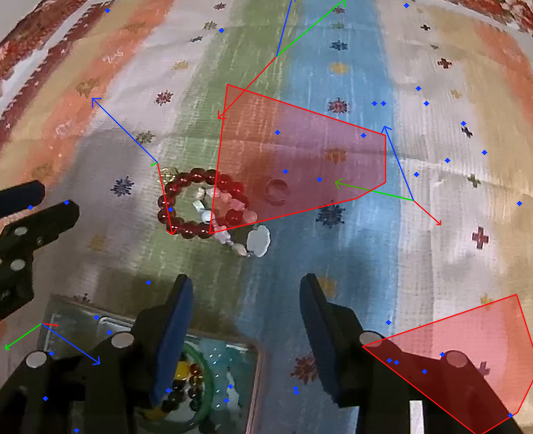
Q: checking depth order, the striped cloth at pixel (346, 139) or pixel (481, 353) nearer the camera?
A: Pixel (481, 353)
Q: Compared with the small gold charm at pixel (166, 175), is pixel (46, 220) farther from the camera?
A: No
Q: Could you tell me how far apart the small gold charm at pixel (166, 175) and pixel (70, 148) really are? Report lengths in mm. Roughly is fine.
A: 142 millimetres
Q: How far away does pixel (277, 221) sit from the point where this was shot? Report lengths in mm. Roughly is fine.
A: 237 millimetres
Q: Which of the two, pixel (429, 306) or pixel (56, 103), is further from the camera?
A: Pixel (56, 103)
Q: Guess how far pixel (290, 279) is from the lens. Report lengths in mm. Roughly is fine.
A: 217 millimetres
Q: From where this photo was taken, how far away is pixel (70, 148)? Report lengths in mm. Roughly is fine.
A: 287 millimetres
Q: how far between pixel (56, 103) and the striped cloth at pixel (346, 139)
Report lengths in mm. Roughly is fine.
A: 387 millimetres
